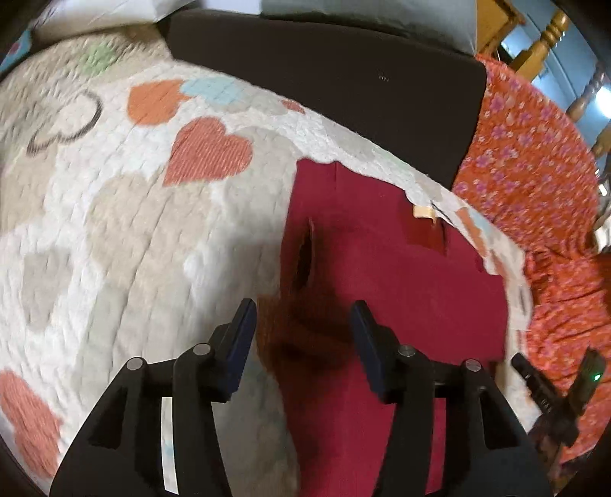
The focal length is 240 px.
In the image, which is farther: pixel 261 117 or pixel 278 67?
pixel 278 67

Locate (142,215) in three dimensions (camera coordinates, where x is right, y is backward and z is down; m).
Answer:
(-0.133, -0.162, -0.029)

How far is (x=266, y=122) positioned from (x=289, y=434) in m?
0.322

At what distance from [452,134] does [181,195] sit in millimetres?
427

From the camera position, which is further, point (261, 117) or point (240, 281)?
point (261, 117)

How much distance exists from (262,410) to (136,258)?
5.91 inches

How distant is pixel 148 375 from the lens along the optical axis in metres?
0.064

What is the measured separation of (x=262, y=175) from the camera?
0.738 ft

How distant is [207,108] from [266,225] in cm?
16.9

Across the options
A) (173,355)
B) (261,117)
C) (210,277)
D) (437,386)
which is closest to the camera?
(437,386)

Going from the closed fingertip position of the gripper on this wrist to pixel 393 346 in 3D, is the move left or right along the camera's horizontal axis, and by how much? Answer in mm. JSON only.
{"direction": "right", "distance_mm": 34}

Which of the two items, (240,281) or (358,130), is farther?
(358,130)

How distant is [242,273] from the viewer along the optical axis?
0.185 meters

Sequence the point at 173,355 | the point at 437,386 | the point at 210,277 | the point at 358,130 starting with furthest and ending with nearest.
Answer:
the point at 358,130 → the point at 210,277 → the point at 173,355 → the point at 437,386

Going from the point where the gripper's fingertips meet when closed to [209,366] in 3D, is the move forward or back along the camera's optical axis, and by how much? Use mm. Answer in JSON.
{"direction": "back", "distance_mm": 62}

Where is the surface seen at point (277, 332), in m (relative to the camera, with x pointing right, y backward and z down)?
(-0.018, -0.164, 0.059)

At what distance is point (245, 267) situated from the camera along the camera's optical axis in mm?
187

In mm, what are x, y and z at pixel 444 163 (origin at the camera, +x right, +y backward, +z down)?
(274, -374, -169)

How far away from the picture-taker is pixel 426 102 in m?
0.290

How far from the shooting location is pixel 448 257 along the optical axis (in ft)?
0.938

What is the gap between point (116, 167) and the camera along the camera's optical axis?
0.527 ft

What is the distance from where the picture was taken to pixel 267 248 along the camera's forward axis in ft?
0.661

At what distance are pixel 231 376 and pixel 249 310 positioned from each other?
0.037 m

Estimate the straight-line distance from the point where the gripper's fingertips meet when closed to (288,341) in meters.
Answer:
0.041

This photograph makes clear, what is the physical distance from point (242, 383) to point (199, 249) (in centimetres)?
10.8

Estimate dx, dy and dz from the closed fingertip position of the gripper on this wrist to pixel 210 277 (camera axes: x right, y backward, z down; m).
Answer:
(-0.071, -0.042, -0.014)

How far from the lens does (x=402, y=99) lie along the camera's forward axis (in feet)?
0.979
